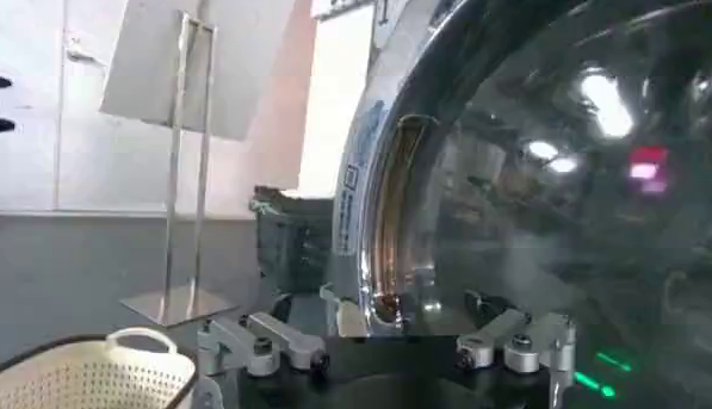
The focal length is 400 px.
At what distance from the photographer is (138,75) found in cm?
126.7

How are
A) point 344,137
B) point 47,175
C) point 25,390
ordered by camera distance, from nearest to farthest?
point 25,390
point 344,137
point 47,175

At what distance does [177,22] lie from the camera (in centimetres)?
130.6

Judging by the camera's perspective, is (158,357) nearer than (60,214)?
Yes

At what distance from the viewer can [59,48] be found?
2.538 meters

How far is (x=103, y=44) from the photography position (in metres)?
2.658

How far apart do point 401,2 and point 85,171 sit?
9.827ft

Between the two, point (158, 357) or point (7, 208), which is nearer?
point (158, 357)

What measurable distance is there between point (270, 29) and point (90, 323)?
4.000ft

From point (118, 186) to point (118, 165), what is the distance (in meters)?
0.155

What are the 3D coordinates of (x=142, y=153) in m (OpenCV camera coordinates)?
(-1.573, -0.377, 2.922)

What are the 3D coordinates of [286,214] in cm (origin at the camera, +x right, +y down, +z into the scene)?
(-29.0, 4.0, 166.4)

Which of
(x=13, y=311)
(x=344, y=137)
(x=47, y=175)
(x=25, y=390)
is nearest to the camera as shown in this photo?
(x=25, y=390)

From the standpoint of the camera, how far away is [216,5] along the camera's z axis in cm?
138.0

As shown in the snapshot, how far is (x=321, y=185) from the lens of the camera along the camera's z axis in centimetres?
202.6

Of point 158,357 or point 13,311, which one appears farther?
point 13,311

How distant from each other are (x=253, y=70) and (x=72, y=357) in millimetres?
1155

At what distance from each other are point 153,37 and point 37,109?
73.24 inches

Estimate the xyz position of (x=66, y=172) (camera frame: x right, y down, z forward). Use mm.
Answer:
(-1950, -216, 2664)

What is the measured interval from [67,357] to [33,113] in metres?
2.511

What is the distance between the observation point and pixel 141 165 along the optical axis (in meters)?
2.934

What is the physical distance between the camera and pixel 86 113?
267.9 cm

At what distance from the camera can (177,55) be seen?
1.333m
